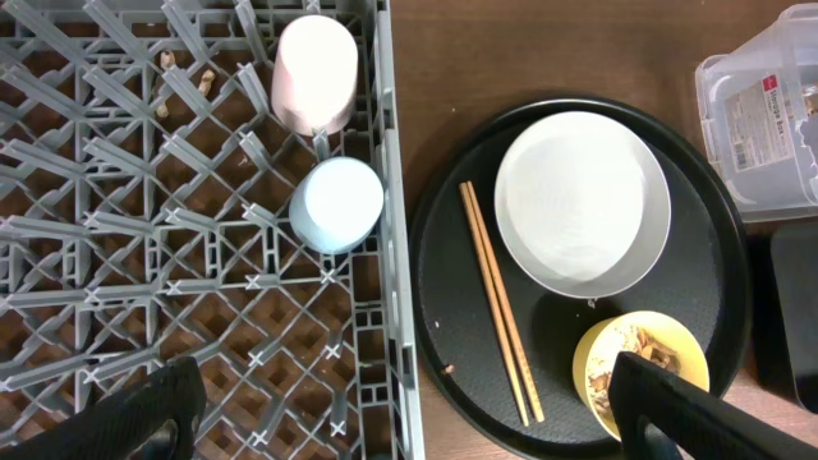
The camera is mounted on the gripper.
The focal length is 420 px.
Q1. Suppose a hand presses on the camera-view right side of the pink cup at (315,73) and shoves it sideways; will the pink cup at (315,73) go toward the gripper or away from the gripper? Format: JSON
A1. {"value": "away from the gripper"}

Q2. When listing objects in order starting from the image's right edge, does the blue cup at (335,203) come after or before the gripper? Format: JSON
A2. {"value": "after"}

